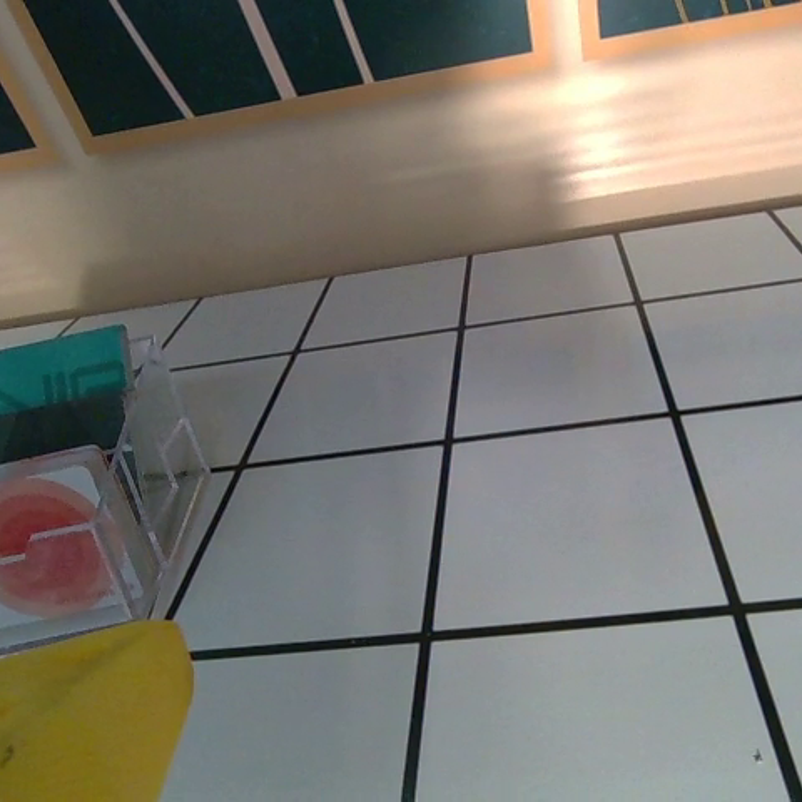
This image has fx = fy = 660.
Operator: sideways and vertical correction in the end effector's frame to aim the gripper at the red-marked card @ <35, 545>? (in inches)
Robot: left 6.3 inches and down 2.8 inches
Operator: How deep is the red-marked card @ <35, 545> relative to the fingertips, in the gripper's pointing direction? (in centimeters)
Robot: about 11.2 centimeters
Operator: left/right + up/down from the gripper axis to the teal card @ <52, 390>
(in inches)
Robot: left 7.5 inches and down 1.8 inches
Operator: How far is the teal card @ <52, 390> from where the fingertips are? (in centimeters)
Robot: about 26.9 centimeters
